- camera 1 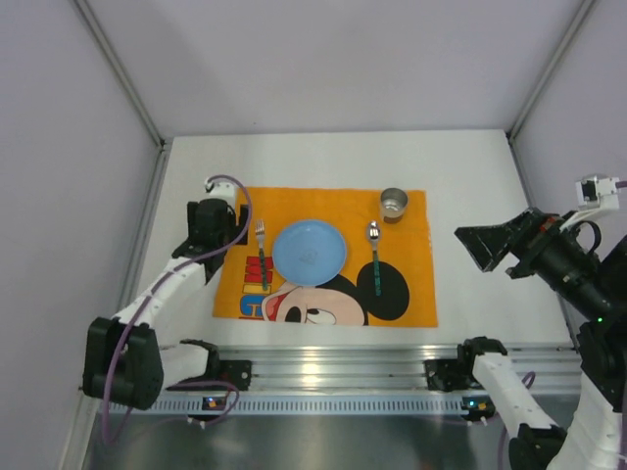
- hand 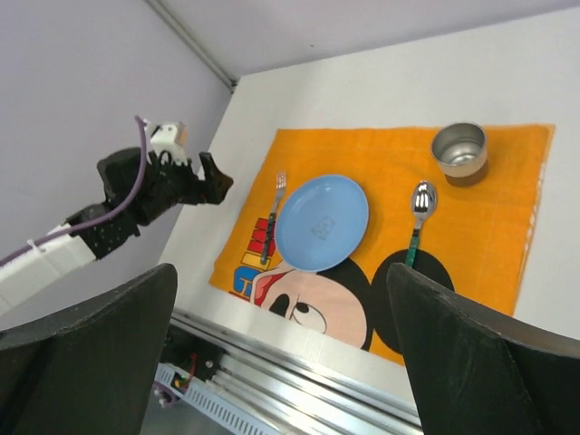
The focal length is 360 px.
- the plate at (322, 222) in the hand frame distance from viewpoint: 27.4 in
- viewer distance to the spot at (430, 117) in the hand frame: 26.4 in
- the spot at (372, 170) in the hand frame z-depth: 26.9 in
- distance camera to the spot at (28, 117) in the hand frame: 29.3 in
